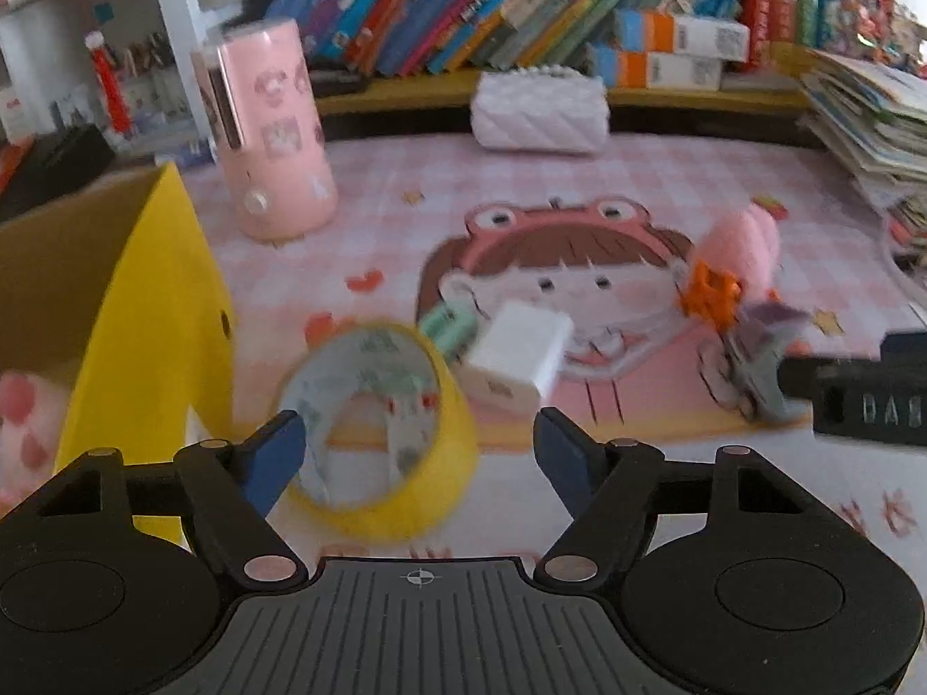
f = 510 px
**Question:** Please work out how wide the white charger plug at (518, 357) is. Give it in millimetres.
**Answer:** 45 mm.

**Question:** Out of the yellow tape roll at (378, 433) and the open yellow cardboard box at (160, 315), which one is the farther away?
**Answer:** The yellow tape roll.

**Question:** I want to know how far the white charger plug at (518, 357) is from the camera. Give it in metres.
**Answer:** 0.24 m.

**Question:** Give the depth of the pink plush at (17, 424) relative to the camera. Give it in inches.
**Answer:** 7 in.

